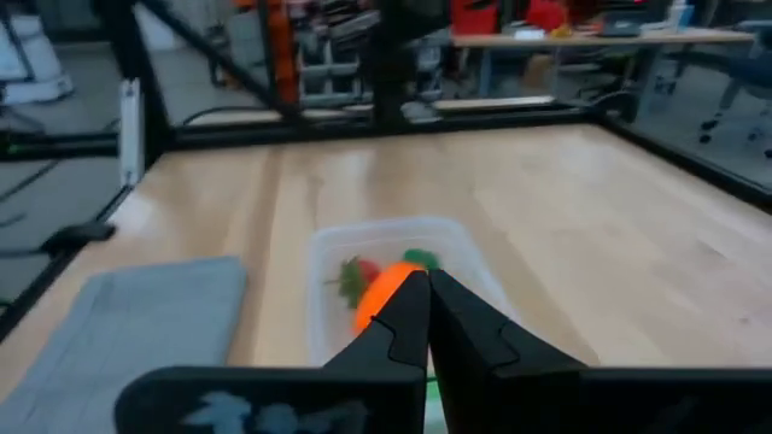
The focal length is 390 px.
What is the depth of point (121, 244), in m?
0.379
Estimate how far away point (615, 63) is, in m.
2.826
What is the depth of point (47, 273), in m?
0.344
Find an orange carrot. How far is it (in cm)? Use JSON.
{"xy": [392, 273], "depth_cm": 28.8}
